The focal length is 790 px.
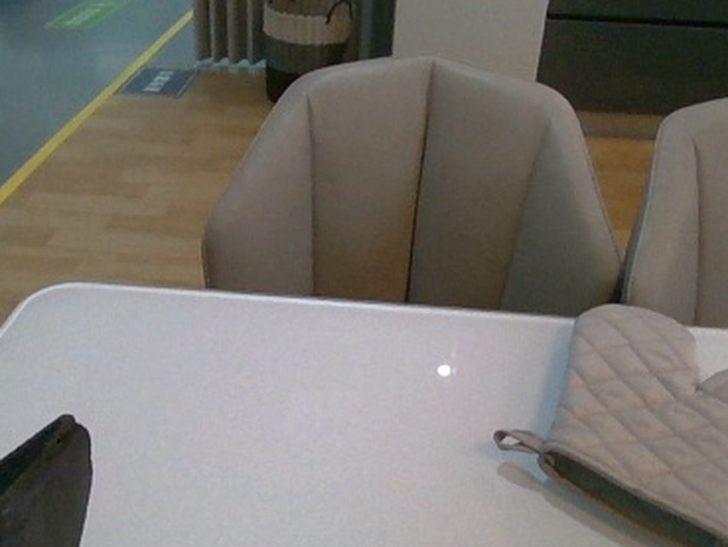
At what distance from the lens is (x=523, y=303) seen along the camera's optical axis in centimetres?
91.9

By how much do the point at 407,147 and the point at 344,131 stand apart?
0.074 metres

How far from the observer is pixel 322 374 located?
0.687m

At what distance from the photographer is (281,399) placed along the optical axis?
0.655 m

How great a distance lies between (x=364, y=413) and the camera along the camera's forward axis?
0.644 meters

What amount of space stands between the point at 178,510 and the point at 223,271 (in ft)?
1.234

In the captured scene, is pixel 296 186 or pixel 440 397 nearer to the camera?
pixel 440 397

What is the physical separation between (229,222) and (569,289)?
37.9 centimetres

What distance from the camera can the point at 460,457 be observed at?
603mm

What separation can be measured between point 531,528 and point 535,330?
255 millimetres

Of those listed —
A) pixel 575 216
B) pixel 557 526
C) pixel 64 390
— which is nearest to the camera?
pixel 557 526

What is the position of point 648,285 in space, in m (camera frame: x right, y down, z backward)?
(0.295, 0.013, -0.828)

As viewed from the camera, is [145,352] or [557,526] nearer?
[557,526]

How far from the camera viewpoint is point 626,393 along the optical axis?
63.2cm

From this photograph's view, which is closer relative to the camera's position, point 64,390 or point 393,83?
point 64,390

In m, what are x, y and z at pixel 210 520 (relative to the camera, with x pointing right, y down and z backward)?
(-0.106, 0.170, -0.535)

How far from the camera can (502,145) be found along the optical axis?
2.915 feet

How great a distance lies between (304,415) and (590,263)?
15.07 inches

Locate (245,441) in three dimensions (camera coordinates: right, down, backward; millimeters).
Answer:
(-92, 130, -607)

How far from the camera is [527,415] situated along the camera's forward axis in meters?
0.651

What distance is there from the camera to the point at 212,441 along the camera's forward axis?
0.605 metres

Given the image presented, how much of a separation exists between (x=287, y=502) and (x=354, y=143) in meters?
0.457

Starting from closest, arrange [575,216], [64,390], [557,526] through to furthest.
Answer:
1. [557,526]
2. [64,390]
3. [575,216]
